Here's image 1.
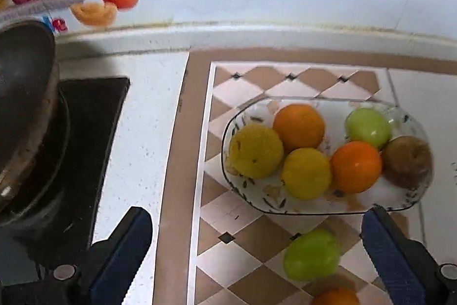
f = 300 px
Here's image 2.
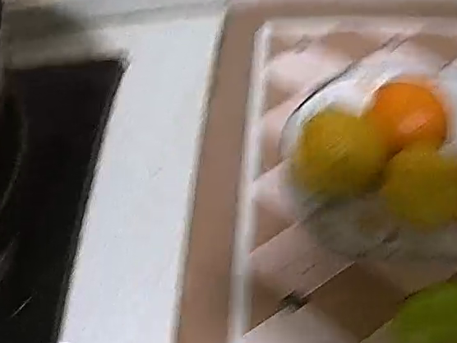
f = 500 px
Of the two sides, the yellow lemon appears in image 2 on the right.
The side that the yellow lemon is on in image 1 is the right.
